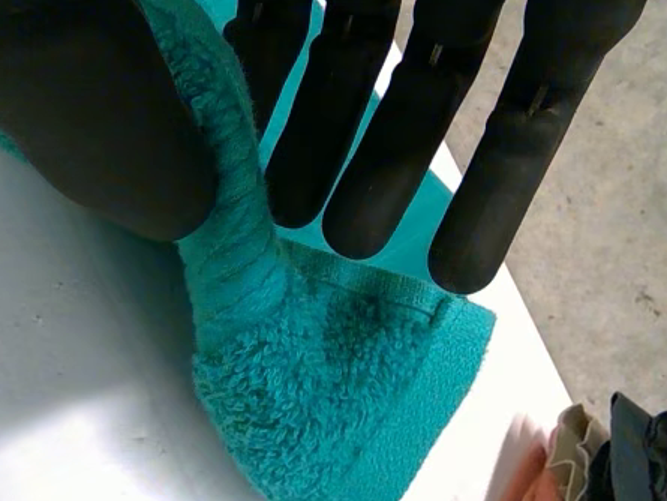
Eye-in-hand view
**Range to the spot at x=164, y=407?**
It's roughly 16.9 centimeters from the lens.

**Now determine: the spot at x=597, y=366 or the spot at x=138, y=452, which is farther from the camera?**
I'd go with the spot at x=597, y=366.

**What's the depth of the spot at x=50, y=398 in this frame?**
Around 14.0 centimeters.

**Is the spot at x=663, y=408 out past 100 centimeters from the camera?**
No

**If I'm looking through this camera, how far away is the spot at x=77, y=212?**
17.3 centimeters, roughly.

